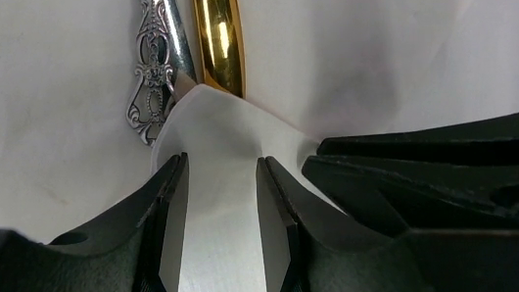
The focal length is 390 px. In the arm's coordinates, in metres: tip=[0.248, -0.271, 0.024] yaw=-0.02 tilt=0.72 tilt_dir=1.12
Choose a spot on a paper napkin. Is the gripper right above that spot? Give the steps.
Paper napkin: pixel (221, 145)
Spot straight below the gripper: (213, 162)
Error right in the image ≈ 0.003 m
Error up in the image ≈ 0.006 m
Image right, in the arm's axes = (cos(yaw), sin(yaw)) = (cos(-0.02), sin(-0.02)) = (1.000, -0.020)
Image up, in the arm's axes = (-sin(yaw), cos(yaw)) = (0.020, 1.000)
Move = error right × image right + error up × image up = 0.003 × (1.000, -0.020) + 0.006 × (0.020, 1.000) = (0.003, 0.006) m
Goal = tip + move = (0.248, -0.271) + (0.003, 0.006) = (0.251, -0.265) m
Distance to move = √(0.003² + 0.006²) = 0.007 m
Lined up (within 0.02 m)? 0.007 < 0.02, so yes
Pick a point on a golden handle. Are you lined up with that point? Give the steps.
Golden handle: pixel (214, 13)
Spot straight below the gripper: (213, 162)
Error right in the image ≈ -0.001 m
Error up in the image ≈ 0.058 m
Image right, in the arm's axes = (cos(yaw), sin(yaw)) = (cos(-0.02), sin(-0.02)) = (1.000, -0.020)
Image up, in the arm's axes = (-sin(yaw), cos(yaw)) = (0.020, 1.000)
Move = error right × image right + error up × image up = -0.001 × (1.000, -0.020) + 0.058 × (0.020, 1.000) = (0.000, 0.058) m
Goal = tip + move = (0.248, -0.271) + (0.000, 0.058) = (0.248, -0.213) m
Distance to move = √(0.000² + 0.058²) = 0.058 m
Lined up (within 0.02 m)? 0.058 ≥ 0.02, so no
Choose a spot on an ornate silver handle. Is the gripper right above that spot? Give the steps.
Ornate silver handle: pixel (151, 72)
Spot straight below the gripper: (213, 162)
Error right in the image ≈ -0.025 m
Error up in the image ≈ 0.038 m
Image right, in the arm's axes = (cos(yaw), sin(yaw)) = (cos(-0.02), sin(-0.02)) = (1.000, -0.020)
Image up, in the arm's axes = (-sin(yaw), cos(yaw)) = (0.020, 1.000)
Move = error right × image right + error up × image up = -0.025 × (1.000, -0.020) + 0.038 × (0.020, 1.000) = (-0.024, 0.038) m
Goal = tip + move = (0.248, -0.271) + (-0.024, 0.038) = (0.224, -0.233) m
Distance to move = √((-0.024)² + 0.038²) = 0.045 m
Lined up (within 0.02 m)? 0.045 ≥ 0.02, so no
